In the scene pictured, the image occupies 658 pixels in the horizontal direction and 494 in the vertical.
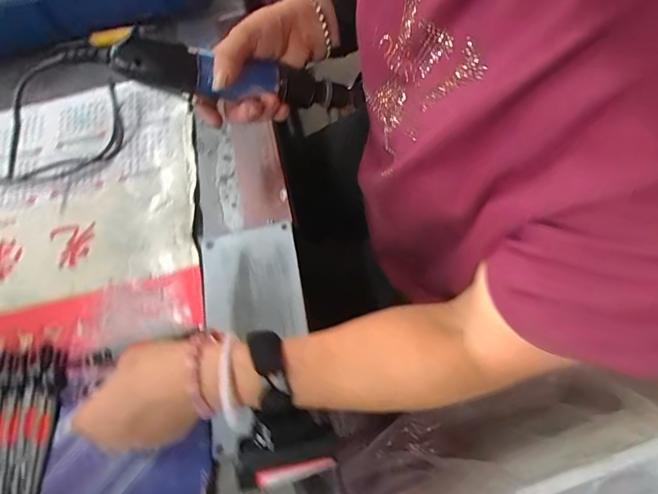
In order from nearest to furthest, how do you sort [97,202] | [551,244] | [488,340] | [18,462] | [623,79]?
[623,79] → [551,244] → [488,340] → [18,462] → [97,202]

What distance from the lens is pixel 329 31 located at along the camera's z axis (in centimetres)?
39.0

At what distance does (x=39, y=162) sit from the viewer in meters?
0.496

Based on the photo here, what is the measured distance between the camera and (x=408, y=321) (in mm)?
300

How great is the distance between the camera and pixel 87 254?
435 millimetres

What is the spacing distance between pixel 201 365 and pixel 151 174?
27.9cm

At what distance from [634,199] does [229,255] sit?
13.26 inches

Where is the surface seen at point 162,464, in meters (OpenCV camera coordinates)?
(-0.140, 0.184, 0.339)

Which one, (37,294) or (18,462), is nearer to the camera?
(18,462)

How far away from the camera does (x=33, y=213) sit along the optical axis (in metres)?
0.469

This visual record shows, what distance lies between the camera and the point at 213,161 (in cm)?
45.4

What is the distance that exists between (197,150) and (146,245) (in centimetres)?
12.4

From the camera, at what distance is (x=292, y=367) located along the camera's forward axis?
0.267 metres

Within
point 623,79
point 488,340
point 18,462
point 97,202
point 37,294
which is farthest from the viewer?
point 97,202

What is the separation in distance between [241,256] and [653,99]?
0.338 metres

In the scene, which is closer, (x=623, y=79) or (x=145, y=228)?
(x=623, y=79)

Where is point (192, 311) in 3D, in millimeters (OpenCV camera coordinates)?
(-131, 62, 386)

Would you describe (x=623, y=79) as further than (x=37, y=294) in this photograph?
No

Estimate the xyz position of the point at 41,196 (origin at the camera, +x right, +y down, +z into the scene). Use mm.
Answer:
(-331, -59, 474)

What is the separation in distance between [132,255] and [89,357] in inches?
4.15

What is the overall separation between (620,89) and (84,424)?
0.348 meters

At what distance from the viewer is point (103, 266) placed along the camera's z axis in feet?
1.396

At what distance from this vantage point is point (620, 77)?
126 millimetres
